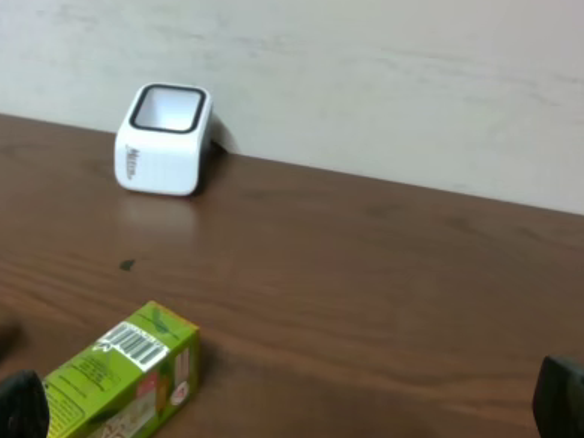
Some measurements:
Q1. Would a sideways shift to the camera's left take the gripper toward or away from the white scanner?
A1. toward

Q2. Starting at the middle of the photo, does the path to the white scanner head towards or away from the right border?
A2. away from

